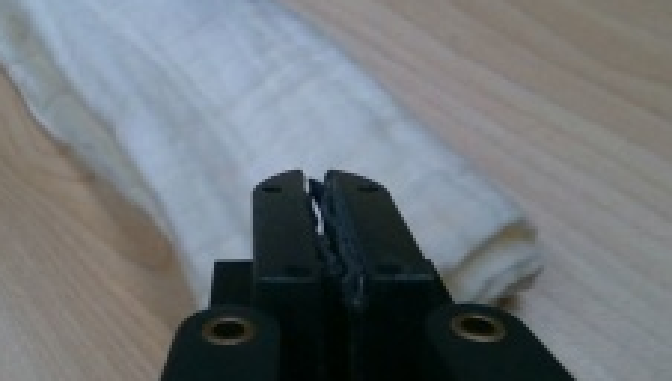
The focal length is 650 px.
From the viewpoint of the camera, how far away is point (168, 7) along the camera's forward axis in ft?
0.56

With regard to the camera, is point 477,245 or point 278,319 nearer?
point 278,319

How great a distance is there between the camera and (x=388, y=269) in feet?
0.25

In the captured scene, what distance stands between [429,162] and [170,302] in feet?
0.22

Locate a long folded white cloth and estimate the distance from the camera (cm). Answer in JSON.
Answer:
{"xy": [150, 46], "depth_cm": 16.5}

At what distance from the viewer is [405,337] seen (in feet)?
0.24

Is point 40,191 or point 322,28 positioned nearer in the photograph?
point 40,191

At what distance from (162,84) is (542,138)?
9.7 cm

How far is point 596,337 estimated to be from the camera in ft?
0.47

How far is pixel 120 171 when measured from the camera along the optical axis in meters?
0.16

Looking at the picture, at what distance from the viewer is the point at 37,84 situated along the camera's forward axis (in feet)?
0.60

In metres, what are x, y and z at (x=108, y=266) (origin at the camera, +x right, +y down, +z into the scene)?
(-0.056, 0.019, 0.155)

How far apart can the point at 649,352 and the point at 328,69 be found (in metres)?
0.10

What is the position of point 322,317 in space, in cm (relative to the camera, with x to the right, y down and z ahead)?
(-0.2, 1.5, 7.7)

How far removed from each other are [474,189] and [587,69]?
6.7 cm

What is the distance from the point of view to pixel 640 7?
7.58 inches

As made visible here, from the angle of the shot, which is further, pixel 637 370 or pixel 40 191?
pixel 40 191

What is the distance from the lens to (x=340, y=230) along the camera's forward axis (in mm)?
89
